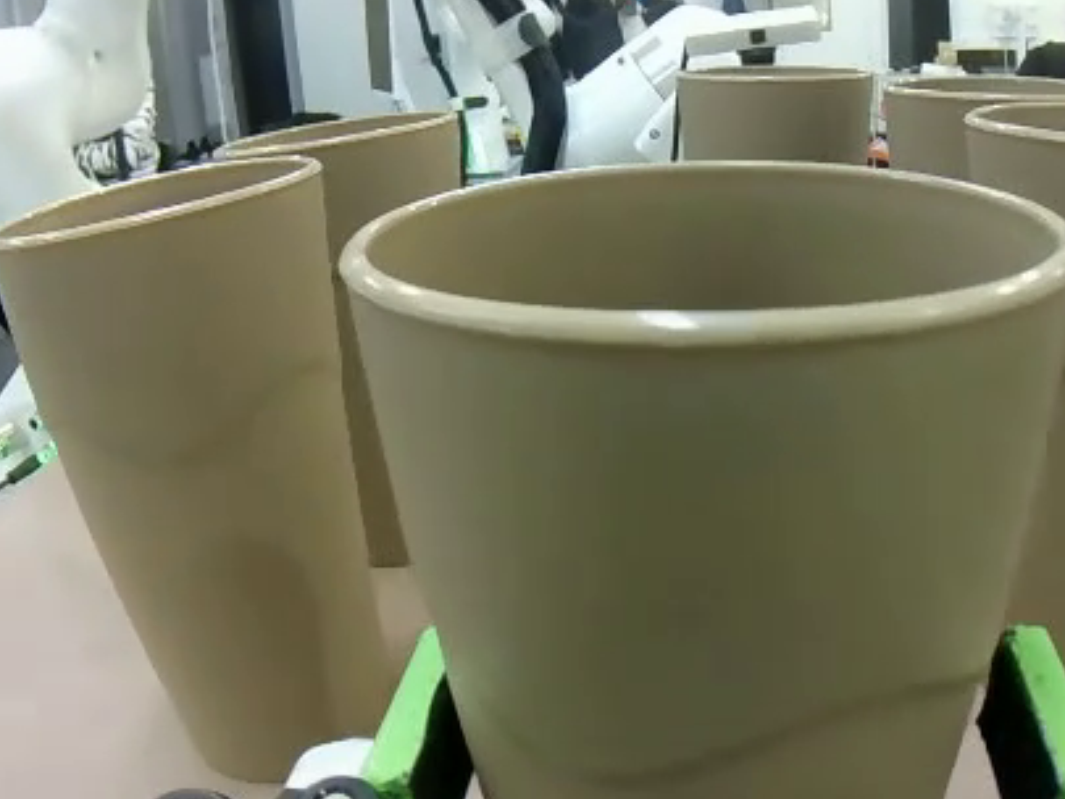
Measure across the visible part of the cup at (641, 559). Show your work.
Physical size ≈ 5.6 cm
Opposite edges: (417, 566), (1016, 548)
Size in the image = sqrt((1016 - 417)^2 + (566 - 548)^2) = 599 px
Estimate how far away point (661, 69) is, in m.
0.549
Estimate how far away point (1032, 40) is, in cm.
487.2
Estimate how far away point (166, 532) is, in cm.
19.6
